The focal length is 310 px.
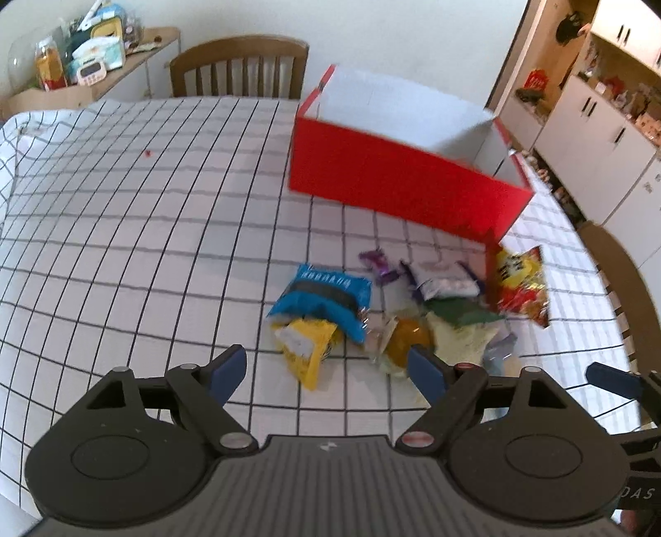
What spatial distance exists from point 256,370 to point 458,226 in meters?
0.28

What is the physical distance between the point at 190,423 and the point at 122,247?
0.29 meters

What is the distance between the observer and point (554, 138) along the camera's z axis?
1.76 m

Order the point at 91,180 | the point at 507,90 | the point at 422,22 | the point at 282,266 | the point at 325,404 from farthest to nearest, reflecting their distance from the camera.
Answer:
the point at 507,90
the point at 422,22
the point at 91,180
the point at 282,266
the point at 325,404

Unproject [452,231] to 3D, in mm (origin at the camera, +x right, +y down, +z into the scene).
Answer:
(156, -55, 360)

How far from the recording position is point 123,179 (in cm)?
34.2

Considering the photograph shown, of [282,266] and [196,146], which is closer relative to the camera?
[282,266]

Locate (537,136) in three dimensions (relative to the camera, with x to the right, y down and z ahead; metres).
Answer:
(1.770, -1.164, 1.957)

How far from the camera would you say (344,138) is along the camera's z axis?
0.28m

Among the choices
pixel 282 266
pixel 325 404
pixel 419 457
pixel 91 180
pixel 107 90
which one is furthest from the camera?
pixel 107 90

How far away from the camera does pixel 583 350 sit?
29.7 cm

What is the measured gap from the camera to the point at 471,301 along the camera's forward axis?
270mm

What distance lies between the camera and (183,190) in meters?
0.34

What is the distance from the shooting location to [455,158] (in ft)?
1.56

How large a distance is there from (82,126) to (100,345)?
0.48 meters

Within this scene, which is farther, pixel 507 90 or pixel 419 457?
pixel 507 90

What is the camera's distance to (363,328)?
24.6cm

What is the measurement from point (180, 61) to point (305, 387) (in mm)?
872

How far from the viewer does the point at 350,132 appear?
0.908ft

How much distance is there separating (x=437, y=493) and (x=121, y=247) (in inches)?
13.77

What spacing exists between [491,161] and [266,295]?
0.38 metres

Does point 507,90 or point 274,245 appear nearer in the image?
point 274,245

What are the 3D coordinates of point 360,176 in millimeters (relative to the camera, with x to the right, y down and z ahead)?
(36, -107, 322)
